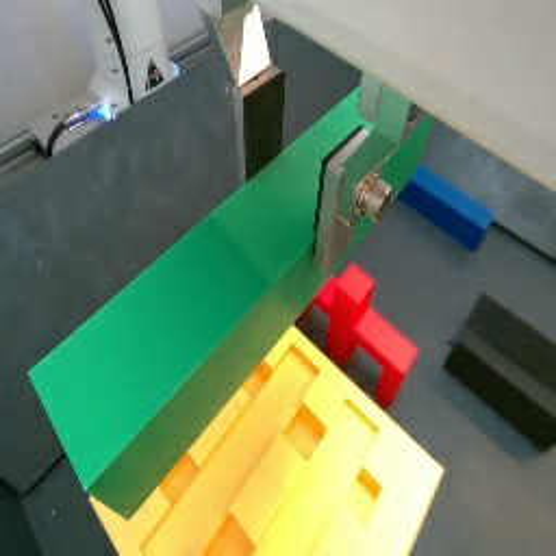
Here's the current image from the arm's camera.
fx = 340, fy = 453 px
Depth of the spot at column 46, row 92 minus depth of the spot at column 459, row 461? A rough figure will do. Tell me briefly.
38 centimeters behind.
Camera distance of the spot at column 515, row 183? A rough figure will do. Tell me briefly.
Somewhere near 52 centimeters.
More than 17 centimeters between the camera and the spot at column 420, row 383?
yes
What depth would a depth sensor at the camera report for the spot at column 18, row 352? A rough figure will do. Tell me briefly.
It's roughly 34 centimeters from the lens.
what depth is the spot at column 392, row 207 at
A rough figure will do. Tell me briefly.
Depth: 56 centimeters.
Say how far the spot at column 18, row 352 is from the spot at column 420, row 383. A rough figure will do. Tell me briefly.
That's roughly 45 centimeters.
